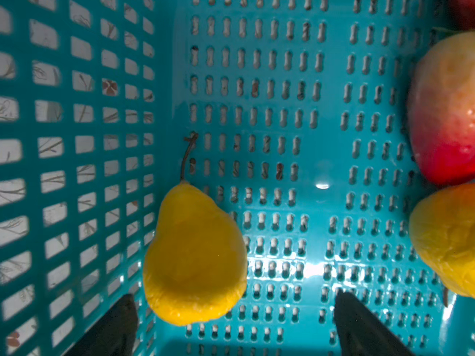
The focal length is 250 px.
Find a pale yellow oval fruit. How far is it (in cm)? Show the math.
Position in the image: (195, 263)
Opposite edges: (151, 244), (246, 273)
Span in the image = √((246 - 151)² + (273 - 244)²) = 99 px
Actual span ≈ 4.7 cm
Depth = focal length · actual span / span in the image = 250 · 4.7 / 99 = 11.9 cm
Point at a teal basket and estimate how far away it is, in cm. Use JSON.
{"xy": [64, 58], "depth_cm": 8.1}
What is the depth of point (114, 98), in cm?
10.5
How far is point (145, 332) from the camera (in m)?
0.144
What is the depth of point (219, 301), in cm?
10.7
